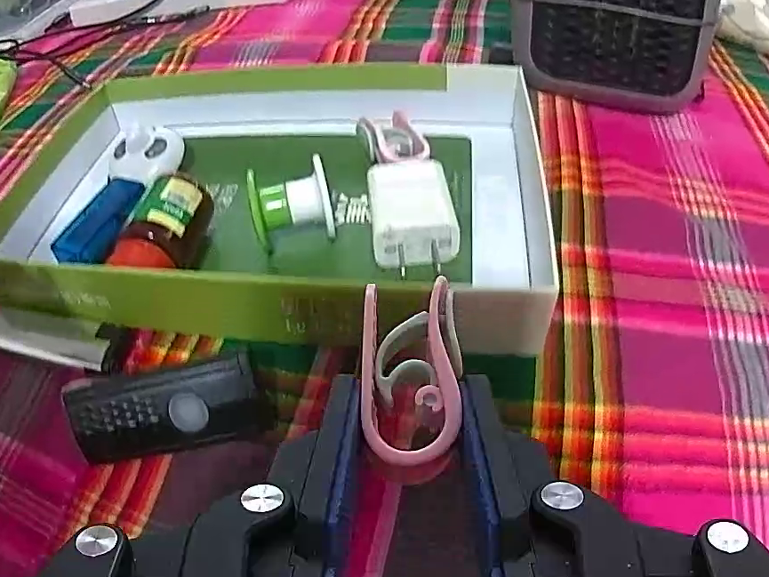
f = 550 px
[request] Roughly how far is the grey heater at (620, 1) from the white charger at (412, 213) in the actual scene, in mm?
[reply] The white charger at (412, 213) lies at a distance from the grey heater at (620, 1) of about 167 millimeters.
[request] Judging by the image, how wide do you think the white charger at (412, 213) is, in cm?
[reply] The width of the white charger at (412, 213) is 3.1 centimeters.
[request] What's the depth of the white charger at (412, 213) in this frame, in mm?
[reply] The depth of the white charger at (412, 213) is 205 millimeters.
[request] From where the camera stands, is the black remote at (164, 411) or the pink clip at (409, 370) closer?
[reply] Comparing how far the black remote at (164, 411) and the pink clip at (409, 370) are from the camera, the nearer is the pink clip.
